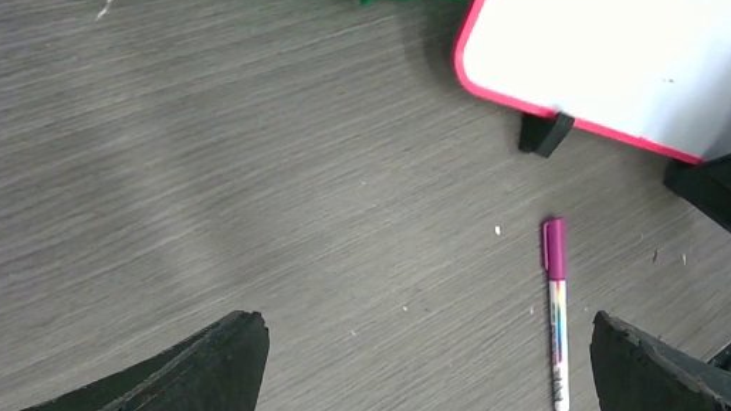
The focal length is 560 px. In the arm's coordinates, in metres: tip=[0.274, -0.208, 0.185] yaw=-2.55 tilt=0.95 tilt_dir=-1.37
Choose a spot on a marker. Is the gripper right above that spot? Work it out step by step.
Marker: at (555, 332)
Where the gripper would land: (282, 284)
Offset right in the image ~ 0.187 m
Offset up in the image ~ -0.040 m
Image right, in the arm's axes = (cos(yaw), sin(yaw)) = (cos(-2.55), sin(-2.55)) = (-0.830, -0.558)
Image up, in the arm's axes = (-sin(yaw), cos(yaw)) = (0.558, -0.830)
Move = offset right * image right + offset up * image up = 0.187 * (-0.830, -0.558) + (-0.040) * (0.558, -0.830) = (-0.178, -0.071) m
Goal = tip + move = (0.274, -0.208) + (-0.178, -0.071) = (0.096, -0.279) m
Distance to move = sqrt((-0.178)**2 + (-0.071)**2) = 0.192 m
Lined up (within 0.02 m)? 0.192 >= 0.02, so no
